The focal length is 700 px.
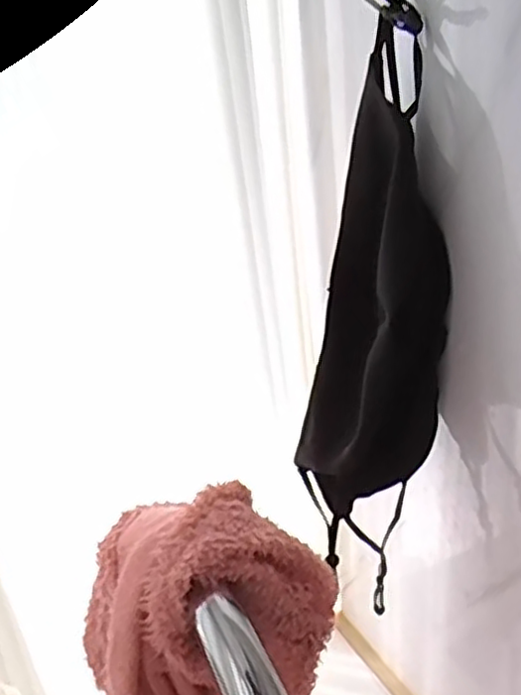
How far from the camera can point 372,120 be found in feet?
1.22

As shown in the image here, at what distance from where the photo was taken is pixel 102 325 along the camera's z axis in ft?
1.69

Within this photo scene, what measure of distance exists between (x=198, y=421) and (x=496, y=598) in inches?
9.99

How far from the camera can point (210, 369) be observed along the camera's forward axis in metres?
0.54

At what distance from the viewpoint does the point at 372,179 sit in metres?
0.38

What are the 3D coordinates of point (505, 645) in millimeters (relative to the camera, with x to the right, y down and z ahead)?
(146, 178, 408)

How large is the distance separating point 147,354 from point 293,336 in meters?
0.11

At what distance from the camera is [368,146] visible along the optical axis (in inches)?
14.85

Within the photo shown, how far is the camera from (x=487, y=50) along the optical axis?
1.800ft

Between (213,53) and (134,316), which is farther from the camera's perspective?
(134,316)

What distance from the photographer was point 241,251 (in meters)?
0.50

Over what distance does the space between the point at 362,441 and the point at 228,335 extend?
170mm

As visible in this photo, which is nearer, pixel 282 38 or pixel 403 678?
pixel 282 38

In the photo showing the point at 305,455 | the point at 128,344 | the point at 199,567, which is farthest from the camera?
the point at 128,344

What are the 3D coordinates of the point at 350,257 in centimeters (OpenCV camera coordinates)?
(5.1, -5.1, 39.7)

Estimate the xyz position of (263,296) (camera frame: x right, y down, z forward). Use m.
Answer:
(0.003, -0.037, 0.512)

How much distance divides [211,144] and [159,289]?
0.11 meters

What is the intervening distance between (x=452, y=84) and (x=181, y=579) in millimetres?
265

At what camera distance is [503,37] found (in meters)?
0.52

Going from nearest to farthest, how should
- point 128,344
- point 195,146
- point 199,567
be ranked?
point 199,567, point 195,146, point 128,344

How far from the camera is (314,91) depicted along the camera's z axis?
501 mm

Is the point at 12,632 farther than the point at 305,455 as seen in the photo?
Yes

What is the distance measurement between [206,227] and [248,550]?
0.857 feet
